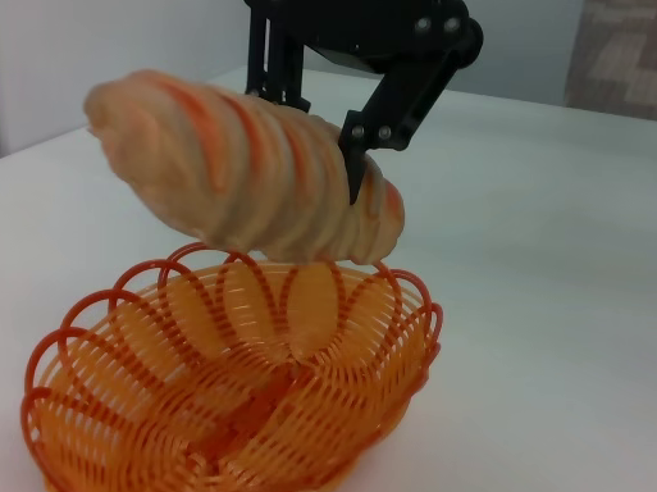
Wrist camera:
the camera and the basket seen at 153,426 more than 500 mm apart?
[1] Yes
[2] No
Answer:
[2] No
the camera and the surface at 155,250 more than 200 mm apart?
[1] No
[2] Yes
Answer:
[2] Yes
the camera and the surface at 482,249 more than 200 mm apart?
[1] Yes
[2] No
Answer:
[1] Yes
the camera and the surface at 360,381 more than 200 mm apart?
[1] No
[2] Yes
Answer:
[2] Yes
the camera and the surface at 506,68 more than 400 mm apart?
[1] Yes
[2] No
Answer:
[1] Yes
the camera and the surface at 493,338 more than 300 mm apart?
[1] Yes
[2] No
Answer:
[1] Yes
